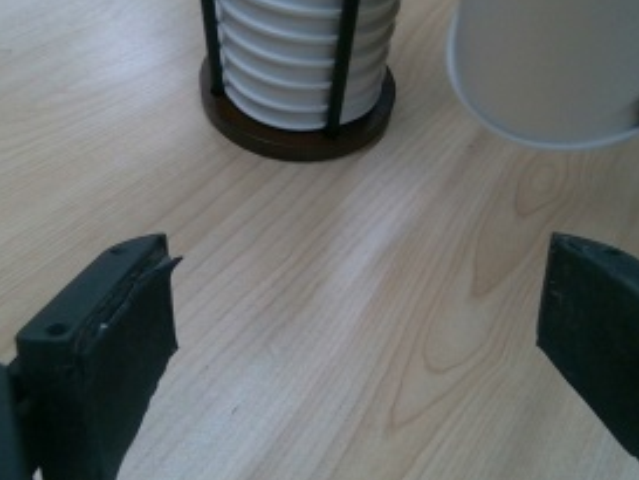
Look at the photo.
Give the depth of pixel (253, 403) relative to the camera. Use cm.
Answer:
roughly 18.7 cm
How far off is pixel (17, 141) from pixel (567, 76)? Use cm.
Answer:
roughly 24.5 cm
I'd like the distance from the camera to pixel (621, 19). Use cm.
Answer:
roughly 15.8 cm
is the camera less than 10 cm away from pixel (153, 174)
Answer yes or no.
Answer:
no
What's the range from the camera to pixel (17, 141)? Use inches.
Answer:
roughly 9.6 in
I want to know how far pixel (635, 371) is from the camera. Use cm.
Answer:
roughly 7.5 cm
